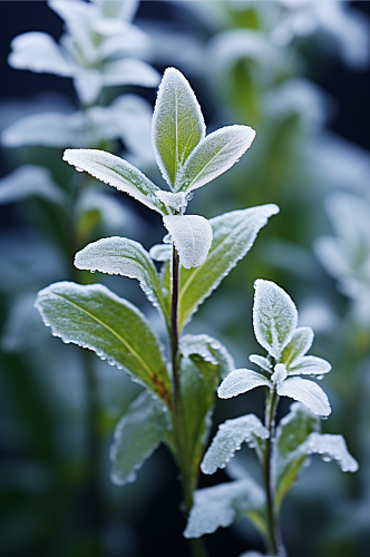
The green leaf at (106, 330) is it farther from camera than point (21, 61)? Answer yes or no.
no
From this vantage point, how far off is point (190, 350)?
25.6 centimetres
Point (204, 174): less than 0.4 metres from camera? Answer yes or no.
yes
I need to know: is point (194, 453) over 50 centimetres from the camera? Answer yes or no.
no
